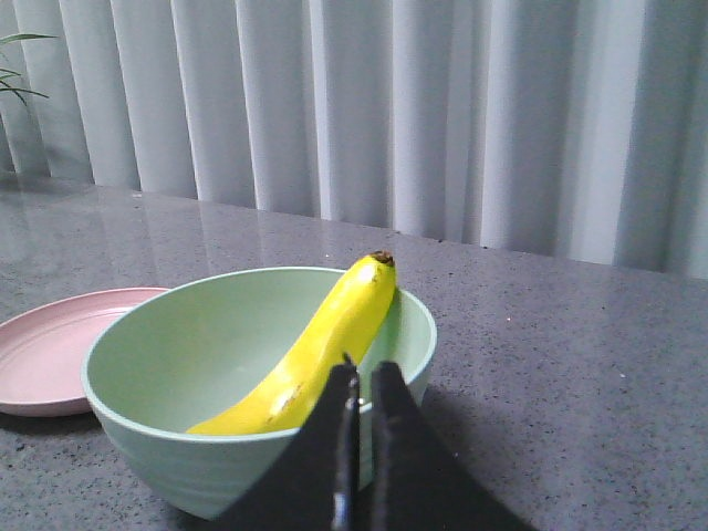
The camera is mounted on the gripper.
Prompt: I want to know how far the point at (25, 121) is from the camera. Report lengths in cm.
Response: Close to 125.7 cm.

Prompt: Estimate depth: the point at (512, 136). Report lengths in cm.
Response: I'd estimate 67.9 cm.

Prompt: How much farther off is the point at (623, 339) than the point at (474, 491), in cm?
Response: Around 41.6 cm deeper.

Prompt: I want the one farther from the camera, the point at (357, 96) or the point at (574, 230).
Response: That's the point at (357, 96).

Prompt: is the camera less than 70 cm away from the point at (31, 83)
(Y/N)
Response: N

Prompt: Straight-line distance, the point at (474, 491) to the point at (512, 136), in cm?
Response: Just about 65.9 cm.

